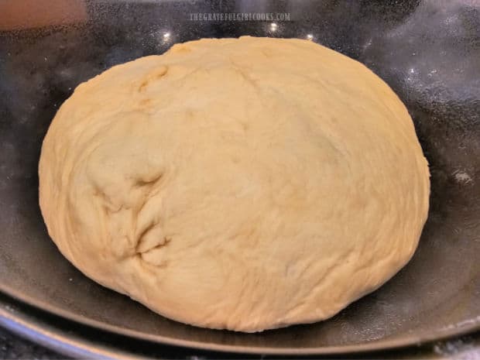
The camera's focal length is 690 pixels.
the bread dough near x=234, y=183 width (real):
19 centimetres.
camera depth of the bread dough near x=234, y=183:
34 centimetres.
